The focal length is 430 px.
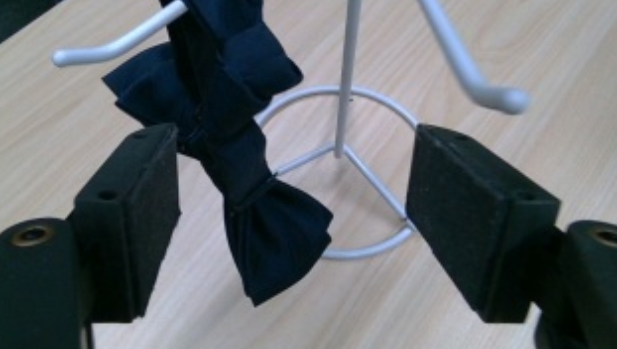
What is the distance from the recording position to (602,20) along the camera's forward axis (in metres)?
0.380

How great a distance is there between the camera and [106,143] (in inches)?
12.36

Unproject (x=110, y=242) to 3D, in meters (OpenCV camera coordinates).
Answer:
(-0.034, 0.012, 0.072)

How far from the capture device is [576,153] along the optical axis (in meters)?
0.319

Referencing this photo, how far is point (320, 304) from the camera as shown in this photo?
10.47 inches

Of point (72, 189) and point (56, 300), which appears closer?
point (56, 300)

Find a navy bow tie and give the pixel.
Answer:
[237, 131]

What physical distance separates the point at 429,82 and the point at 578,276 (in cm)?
29.5

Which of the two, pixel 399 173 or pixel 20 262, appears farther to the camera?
pixel 399 173

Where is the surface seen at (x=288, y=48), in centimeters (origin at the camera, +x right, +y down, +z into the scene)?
(-1.7, -10.7, 36.1)

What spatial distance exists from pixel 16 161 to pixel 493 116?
36.0cm

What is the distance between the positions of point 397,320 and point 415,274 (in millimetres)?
30

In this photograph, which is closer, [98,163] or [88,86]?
[98,163]

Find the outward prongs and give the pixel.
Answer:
(120,40)

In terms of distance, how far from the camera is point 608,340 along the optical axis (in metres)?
0.060

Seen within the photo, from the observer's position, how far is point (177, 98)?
13.7cm

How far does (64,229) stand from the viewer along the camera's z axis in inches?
2.72

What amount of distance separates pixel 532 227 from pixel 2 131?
0.371 m

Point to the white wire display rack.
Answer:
[352, 38]

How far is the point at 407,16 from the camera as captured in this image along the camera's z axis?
379 mm
